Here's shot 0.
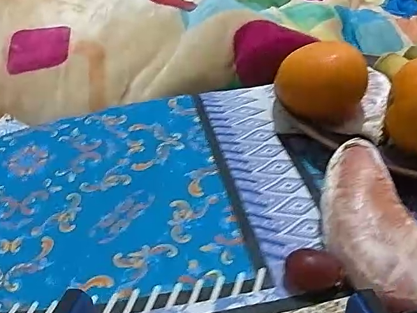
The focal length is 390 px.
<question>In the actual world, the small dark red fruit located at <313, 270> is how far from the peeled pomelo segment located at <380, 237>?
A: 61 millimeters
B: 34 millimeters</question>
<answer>B</answer>
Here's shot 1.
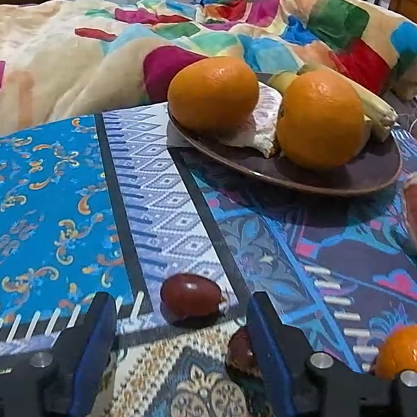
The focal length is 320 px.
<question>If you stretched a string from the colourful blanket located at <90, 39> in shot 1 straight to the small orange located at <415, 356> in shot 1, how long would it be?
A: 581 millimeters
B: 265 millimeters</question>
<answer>A</answer>
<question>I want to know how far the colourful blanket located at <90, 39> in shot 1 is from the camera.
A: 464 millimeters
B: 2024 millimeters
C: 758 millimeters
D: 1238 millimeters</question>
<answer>A</answer>
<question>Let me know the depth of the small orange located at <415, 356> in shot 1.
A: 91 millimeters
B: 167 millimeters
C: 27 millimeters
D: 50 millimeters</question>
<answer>A</answer>
